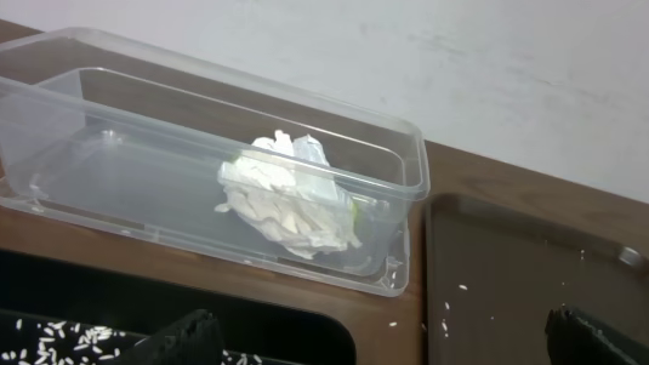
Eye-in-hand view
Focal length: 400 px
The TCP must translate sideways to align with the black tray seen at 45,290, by 19.7 centimetres to the left.
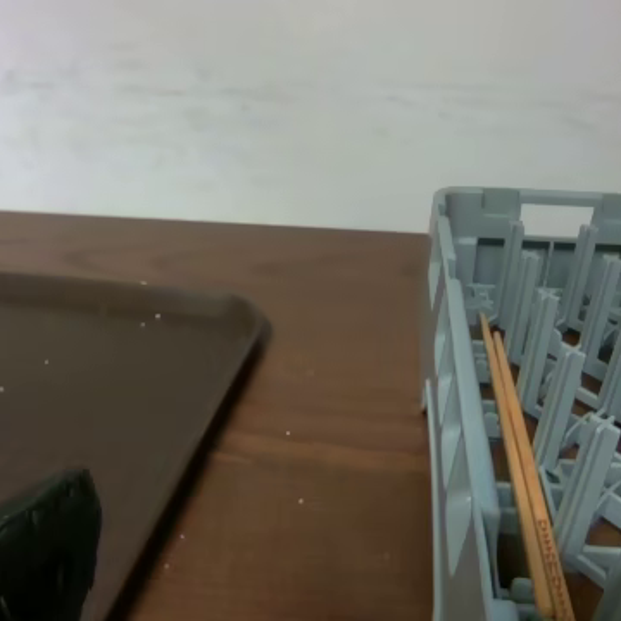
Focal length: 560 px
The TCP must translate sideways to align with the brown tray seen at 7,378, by 24.6 centimetres to the left.
